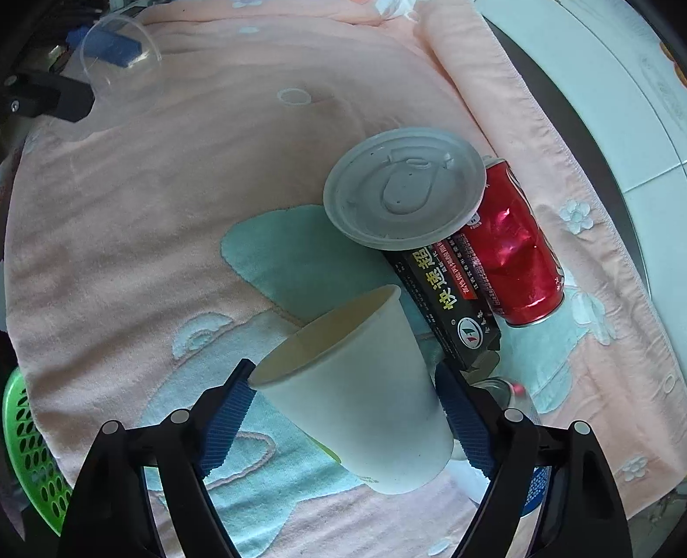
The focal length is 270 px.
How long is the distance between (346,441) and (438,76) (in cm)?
38.4

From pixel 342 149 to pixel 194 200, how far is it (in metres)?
0.106

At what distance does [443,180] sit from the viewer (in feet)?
0.474

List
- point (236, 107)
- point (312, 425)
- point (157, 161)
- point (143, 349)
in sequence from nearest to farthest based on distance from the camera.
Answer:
point (312, 425) → point (143, 349) → point (157, 161) → point (236, 107)

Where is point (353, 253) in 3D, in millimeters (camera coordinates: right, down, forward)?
(6, -16, 161)

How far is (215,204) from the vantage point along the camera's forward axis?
0.140 metres

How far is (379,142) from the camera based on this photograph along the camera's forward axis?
0.166 metres

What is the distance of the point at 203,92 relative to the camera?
0.500 ft

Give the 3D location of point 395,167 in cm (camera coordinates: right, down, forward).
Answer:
(3.3, -7.3, 16.3)

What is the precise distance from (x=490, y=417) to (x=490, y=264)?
0.367 ft

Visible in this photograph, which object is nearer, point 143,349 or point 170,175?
point 143,349

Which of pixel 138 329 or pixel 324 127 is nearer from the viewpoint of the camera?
pixel 138 329

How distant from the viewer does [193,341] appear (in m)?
0.121

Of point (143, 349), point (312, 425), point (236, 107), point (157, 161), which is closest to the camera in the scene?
point (312, 425)

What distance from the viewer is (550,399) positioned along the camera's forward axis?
199mm

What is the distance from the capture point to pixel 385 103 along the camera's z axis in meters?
0.207

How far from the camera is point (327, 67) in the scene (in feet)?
0.652

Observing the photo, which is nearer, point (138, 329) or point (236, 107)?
point (138, 329)

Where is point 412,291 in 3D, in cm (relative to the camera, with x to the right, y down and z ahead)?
(4.2, 0.8, 16.1)

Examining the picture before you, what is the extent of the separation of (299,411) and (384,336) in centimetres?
3.9

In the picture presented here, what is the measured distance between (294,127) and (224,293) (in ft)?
0.412

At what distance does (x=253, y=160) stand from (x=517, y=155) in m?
0.269

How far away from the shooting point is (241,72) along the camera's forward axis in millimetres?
168
